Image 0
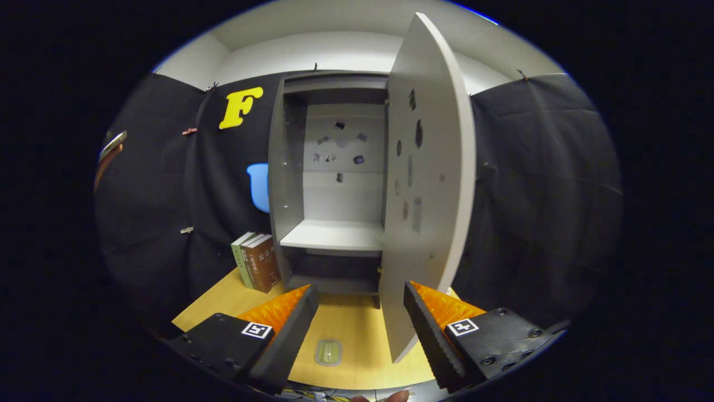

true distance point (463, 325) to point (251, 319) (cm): 10.6
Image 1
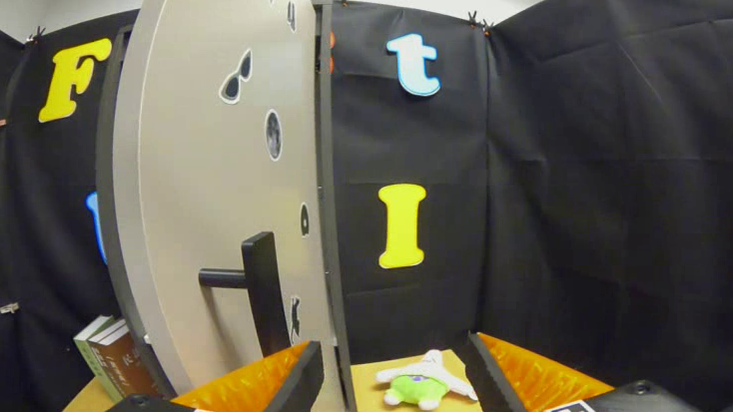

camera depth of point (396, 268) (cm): 115.5
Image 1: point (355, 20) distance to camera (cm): 106.3
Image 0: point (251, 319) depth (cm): 6.8
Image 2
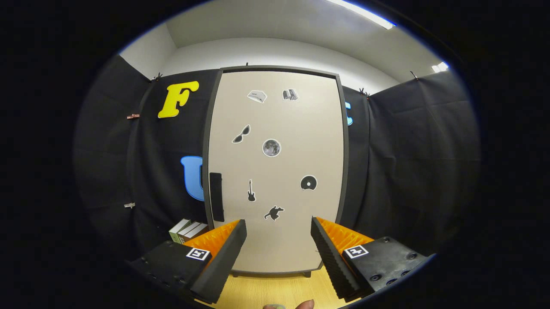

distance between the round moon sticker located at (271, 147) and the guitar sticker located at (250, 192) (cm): 13.1
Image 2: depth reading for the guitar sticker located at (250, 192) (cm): 32.1
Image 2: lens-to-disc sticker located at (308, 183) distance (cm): 33.1
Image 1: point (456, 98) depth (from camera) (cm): 117.5
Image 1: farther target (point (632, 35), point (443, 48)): point (443, 48)
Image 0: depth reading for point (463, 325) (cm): 5.5
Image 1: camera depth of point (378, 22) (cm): 108.4
